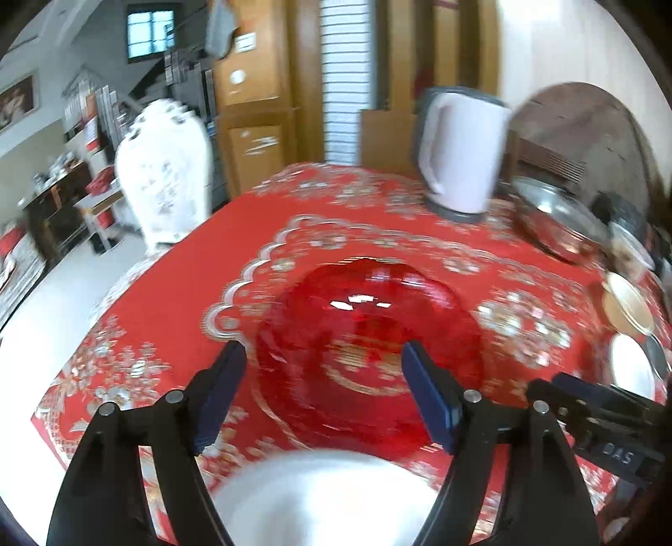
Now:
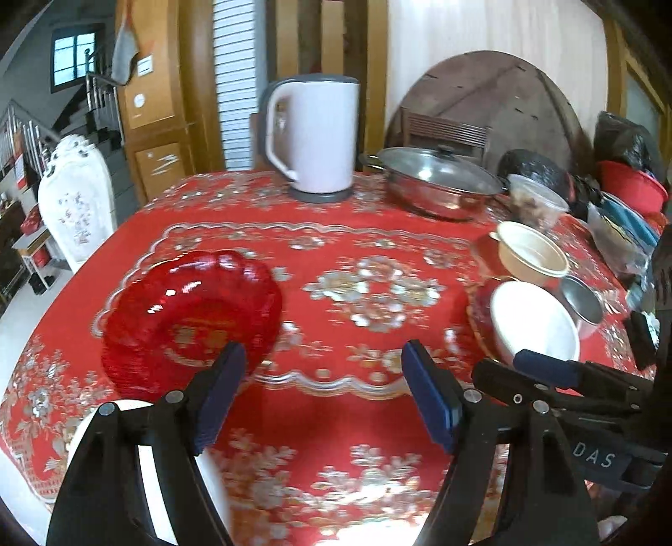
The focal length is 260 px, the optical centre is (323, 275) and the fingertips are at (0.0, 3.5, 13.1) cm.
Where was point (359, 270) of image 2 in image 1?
[510, 304]
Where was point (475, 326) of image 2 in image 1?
[597, 373]
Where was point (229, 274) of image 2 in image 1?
[413, 293]
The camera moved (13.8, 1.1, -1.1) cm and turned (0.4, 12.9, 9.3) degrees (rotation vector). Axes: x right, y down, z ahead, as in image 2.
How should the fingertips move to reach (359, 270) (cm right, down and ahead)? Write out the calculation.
Same point in image 1: (510, 304)
Lens distortion: too large to triangulate
Depth ~ 33.9 cm
Right of the camera = (x - centre x) * depth / focal length = (359 - 323) * 33.9 / 260 = 4.7 cm
Down from the camera = (y - centre y) * depth / focal length = (270 - 275) * 33.9 / 260 = -0.7 cm
From the fingertips = (right, down, depth) - fingertips = (4.7, -0.7, 33.9) - (0.0, 3.5, 13.1) = (4.7, -4.2, 20.8) cm
Is that point where the fingertips would close? no
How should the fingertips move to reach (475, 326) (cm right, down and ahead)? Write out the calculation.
Same point in image 1: (597, 373)
Lens distortion: too large to triangulate
Depth ~ 23.4 cm
Right of the camera ~ 15.9 cm
Down from the camera ~ 5.4 cm
From the fingertips = (right, down, depth) - fingertips = (15.9, 5.4, 23.4) - (0.0, 3.5, 13.1) = (15.9, 1.9, 10.3) cm
Is that point where the fingertips would close? no
